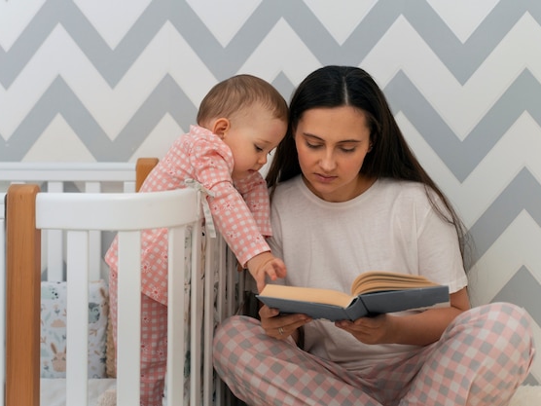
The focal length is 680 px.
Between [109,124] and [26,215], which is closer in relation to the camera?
[26,215]

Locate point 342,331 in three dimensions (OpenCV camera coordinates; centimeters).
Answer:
(15, 26, 138)

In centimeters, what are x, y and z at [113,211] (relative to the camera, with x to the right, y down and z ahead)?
(-21, 1, 92)

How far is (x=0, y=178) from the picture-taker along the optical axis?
62.9 inches

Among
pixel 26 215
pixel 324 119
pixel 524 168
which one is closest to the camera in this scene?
pixel 26 215

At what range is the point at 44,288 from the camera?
1576 mm

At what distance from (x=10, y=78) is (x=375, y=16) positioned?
0.90 meters

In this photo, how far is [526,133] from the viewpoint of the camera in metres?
1.57

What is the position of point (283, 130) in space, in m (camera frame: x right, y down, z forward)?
(0.02, -0.14, 1.28)

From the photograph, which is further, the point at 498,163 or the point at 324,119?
the point at 498,163

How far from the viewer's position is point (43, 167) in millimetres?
1600

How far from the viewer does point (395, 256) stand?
1352 mm

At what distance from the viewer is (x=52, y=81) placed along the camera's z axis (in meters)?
1.65

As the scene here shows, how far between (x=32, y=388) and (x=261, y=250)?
409 millimetres

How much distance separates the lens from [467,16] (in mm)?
1565

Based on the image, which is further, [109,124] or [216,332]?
[109,124]

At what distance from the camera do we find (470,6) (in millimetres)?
1564

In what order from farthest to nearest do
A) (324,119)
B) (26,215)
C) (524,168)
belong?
(524,168)
(324,119)
(26,215)

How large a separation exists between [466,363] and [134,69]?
1.03m

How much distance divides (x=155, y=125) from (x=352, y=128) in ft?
1.91

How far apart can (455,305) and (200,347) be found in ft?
1.65

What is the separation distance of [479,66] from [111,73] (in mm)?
872

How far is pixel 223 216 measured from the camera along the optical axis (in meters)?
1.13
